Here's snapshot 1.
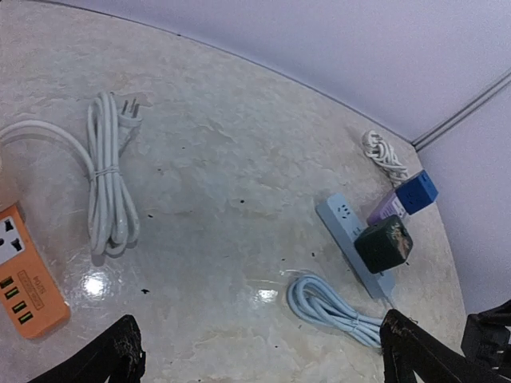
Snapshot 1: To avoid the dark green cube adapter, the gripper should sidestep left.
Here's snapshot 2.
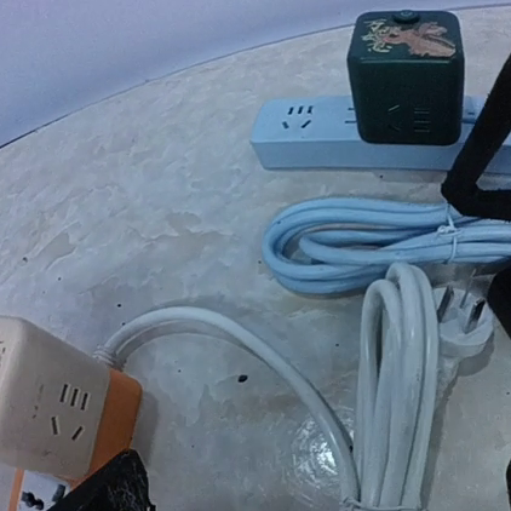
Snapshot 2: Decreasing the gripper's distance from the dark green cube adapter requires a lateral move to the right.
